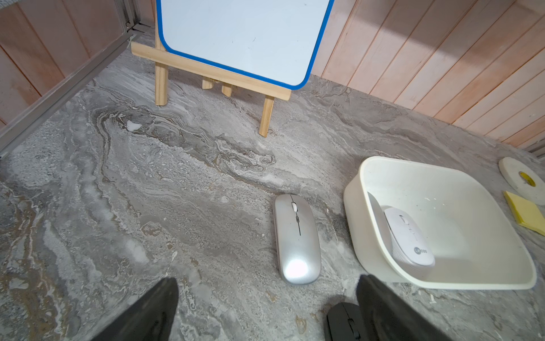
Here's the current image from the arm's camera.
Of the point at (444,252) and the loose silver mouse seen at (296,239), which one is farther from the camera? the point at (444,252)
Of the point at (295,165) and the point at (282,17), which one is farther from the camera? the point at (295,165)
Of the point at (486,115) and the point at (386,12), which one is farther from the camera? the point at (486,115)
